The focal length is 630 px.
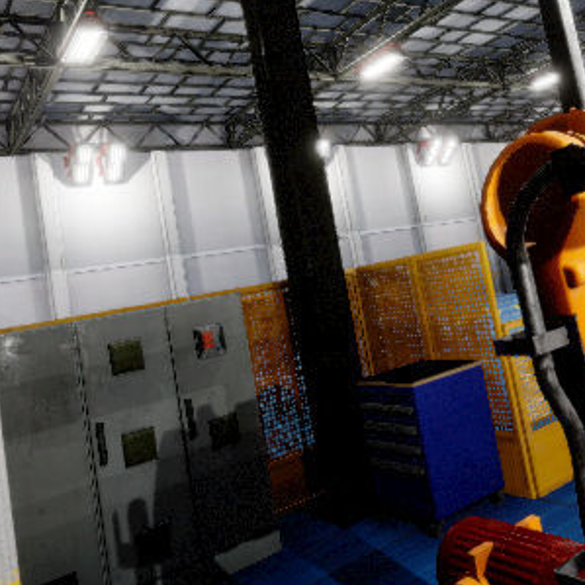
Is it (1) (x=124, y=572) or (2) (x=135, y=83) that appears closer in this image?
(1) (x=124, y=572)

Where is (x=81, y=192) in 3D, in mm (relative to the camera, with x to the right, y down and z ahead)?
(-6984, -3507, 21758)

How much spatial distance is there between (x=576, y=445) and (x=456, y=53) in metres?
21.4

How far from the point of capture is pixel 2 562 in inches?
125

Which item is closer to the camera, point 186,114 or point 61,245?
point 61,245

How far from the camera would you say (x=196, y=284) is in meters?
23.5

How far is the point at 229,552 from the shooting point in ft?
17.8

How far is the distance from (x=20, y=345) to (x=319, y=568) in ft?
9.14

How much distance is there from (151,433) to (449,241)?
2642 cm

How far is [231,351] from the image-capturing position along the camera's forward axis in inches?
218

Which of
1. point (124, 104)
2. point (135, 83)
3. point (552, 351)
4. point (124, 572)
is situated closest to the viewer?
point (552, 351)

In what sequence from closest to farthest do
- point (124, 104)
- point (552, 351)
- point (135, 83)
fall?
point (552, 351) → point (135, 83) → point (124, 104)

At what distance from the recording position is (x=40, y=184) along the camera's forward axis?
20.9 meters

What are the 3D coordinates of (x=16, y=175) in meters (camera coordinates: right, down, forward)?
(-8.70, -3.91, 20.86)

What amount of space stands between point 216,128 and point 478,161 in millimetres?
14521

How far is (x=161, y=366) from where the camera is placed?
5.24 meters

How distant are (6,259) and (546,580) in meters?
21.1

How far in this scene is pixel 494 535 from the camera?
6.77ft

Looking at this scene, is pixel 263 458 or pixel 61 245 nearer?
pixel 263 458

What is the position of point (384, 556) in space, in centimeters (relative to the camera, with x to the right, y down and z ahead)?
(74, 199, 507)

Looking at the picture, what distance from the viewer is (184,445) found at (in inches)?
209

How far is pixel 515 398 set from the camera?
17.9 feet

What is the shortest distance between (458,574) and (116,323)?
142 inches
